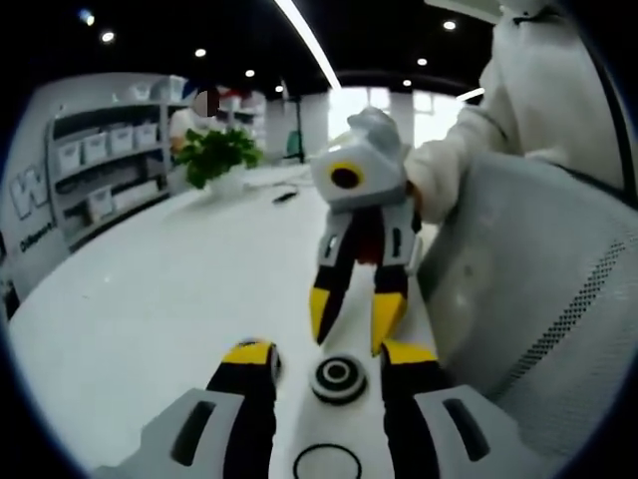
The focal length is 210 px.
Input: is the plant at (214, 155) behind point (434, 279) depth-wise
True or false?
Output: true
